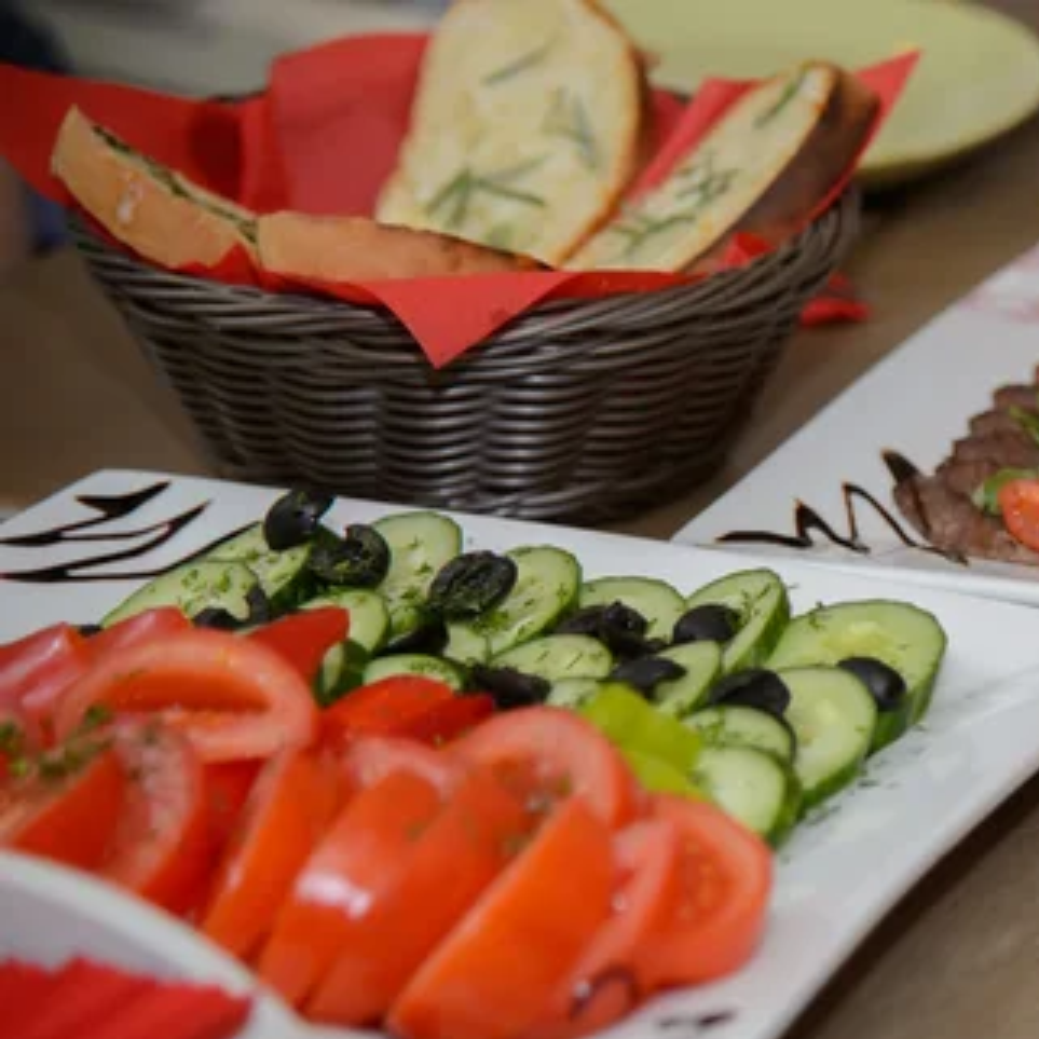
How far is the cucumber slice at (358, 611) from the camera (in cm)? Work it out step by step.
Edge pixels: (314, 597), (382, 647)
Physical span ≈ 2.1 cm
Apparent span = √((382 − 314)² + (647 − 597)²) = 84 px
Focal length ≈ 4230 px
Distance from the camera = focal length × physical span / apparent span = 4230 × 2.1 / 84 = 105.8 cm
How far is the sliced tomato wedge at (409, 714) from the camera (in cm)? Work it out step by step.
Edge pixels: (329, 707), (492, 713)
Physical span ≈ 3.9 cm
Apparent span = √((492 − 329)² + (713 − 707)²) = 163 px
Distance from the camera = focal length × physical span / apparent span = 4230 × 3.9 / 163 = 101.2 cm
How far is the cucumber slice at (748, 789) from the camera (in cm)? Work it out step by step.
Edge pixels: (701, 750), (796, 819)
Physical span ≈ 2.8 cm
Apparent span = √((796 − 701)² + (819 − 750)²) = 117 px
Distance from the camera = focal length × physical span / apparent span = 4230 × 2.8 / 117 = 101.2 cm
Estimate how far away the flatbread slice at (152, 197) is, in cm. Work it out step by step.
Edge pixels: (55, 140), (255, 261)
Physical span ≈ 6.4 cm
Apparent span = √((255 − 55)² + (261 − 140)²) = 234 px
Distance from the camera = focal length × physical span / apparent span = 4230 × 6.4 / 234 = 115.7 cm
